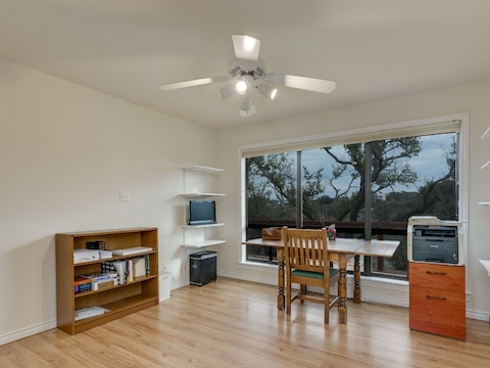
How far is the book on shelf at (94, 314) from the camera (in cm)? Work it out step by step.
Edge pixels: (74, 317), (109, 310)
Physical span ≈ 37.2 cm
Span in the image = √((109 − 74)² + (317 − 310)²) = 36 px
Focal length ≈ 290 px
Distance = focal length × physical span ÷ span in the image = 290 × 37.2 ÷ 36 = 299.7 cm
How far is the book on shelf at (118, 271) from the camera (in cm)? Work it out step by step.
Edge pixels: (102, 272), (131, 272)
Physical span ≈ 32.2 cm
Span in the image = 131 − 102 = 29 px
Distance = focal length × physical span ÷ span in the image = 290 × 32.2 ÷ 29 = 322.0 cm
